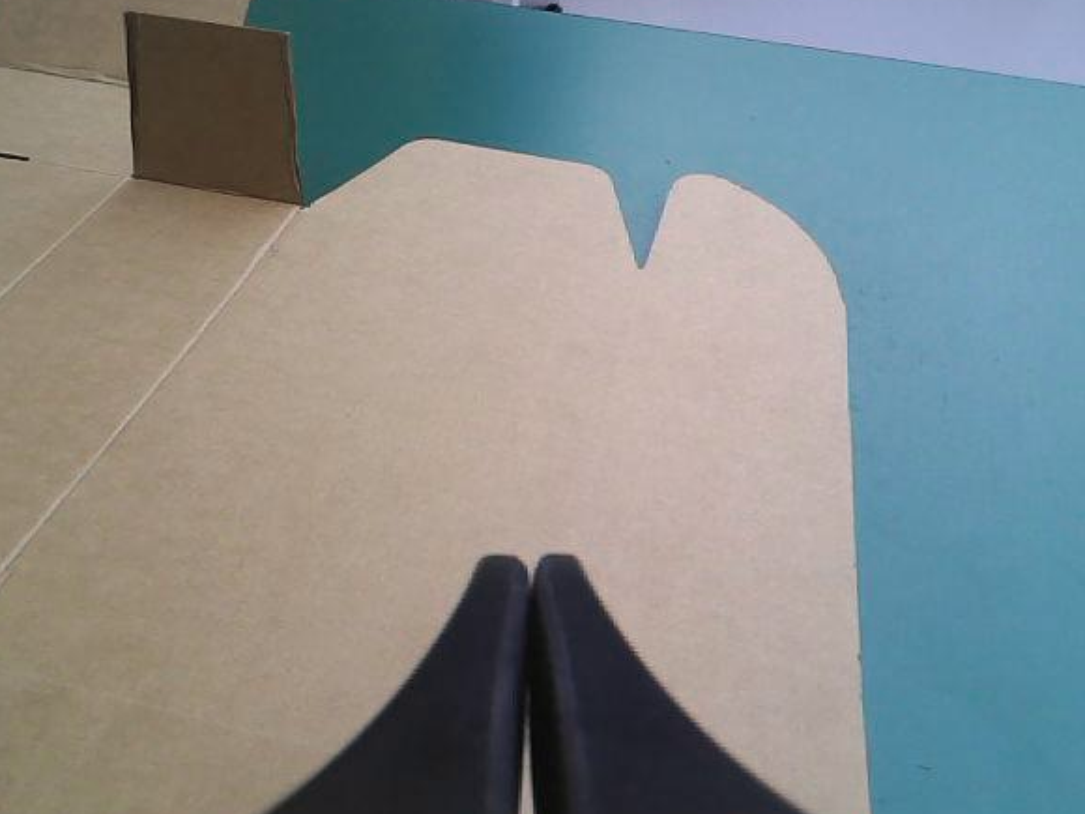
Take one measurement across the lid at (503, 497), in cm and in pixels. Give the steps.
Real span ~ 29.5 cm
Edge pixels: (60, 512), (851, 487)
Span in the image = sqrt((851 - 60)**2 + (512 - 487)**2) = 791 px
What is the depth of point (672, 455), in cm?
37.1
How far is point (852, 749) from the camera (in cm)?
28.3
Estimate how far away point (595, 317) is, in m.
0.436
